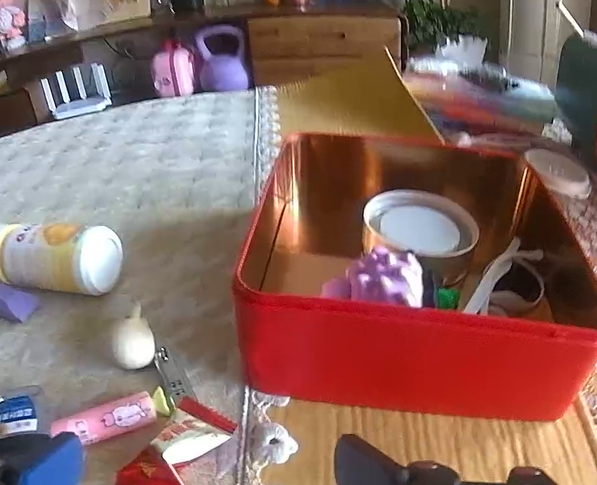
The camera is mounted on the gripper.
**Please compare the spot at (566, 239) and the spot at (240, 19) and say which is nearer to the camera.**
The spot at (566, 239)

**Locate a metal nail clipper with one point. If it isn't there, say "can't see it".**
(174, 376)

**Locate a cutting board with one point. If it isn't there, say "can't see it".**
can't see it

**i need the depth for the spot at (580, 340)
No need to be exact. Spell it out.**
One hundred seventy-nine millimetres

